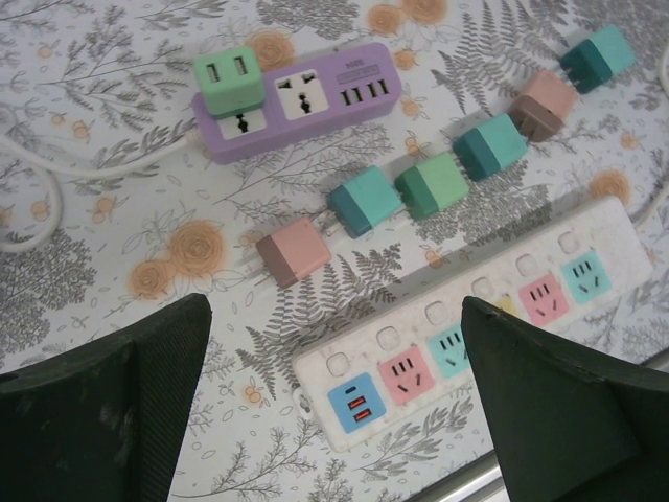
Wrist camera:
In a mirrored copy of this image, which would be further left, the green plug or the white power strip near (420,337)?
The white power strip.
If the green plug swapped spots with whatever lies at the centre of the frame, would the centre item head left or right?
Left.
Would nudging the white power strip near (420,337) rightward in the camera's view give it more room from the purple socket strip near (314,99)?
Yes.
